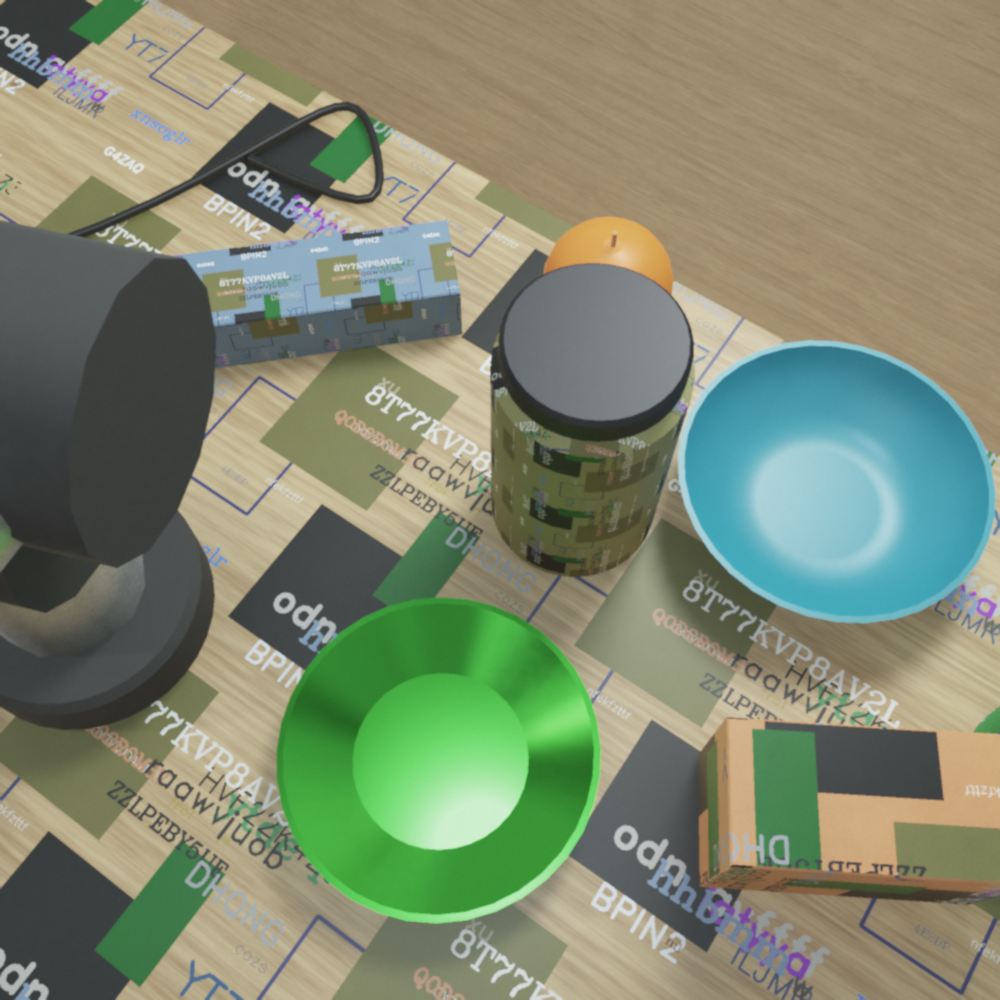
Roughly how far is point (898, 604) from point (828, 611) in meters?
0.03

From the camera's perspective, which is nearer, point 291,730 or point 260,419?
point 291,730

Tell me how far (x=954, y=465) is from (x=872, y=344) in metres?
0.90

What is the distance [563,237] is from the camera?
57.8cm

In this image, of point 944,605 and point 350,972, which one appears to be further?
point 944,605

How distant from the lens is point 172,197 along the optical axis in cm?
65.1

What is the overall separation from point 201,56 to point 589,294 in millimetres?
398

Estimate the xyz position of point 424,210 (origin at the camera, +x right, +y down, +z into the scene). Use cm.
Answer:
(-4.4, -17.0, 65.1)

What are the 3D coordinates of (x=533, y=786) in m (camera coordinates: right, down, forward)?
(0.015, 0.130, 0.503)

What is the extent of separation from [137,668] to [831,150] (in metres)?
1.34

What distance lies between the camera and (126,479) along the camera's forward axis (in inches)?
12.38

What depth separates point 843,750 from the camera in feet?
1.46

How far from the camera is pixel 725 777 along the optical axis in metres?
0.45

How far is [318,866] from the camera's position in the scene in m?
0.47

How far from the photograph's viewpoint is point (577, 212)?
1491 millimetres

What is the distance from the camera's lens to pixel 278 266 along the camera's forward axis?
0.58m

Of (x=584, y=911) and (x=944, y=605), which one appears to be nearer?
(x=584, y=911)
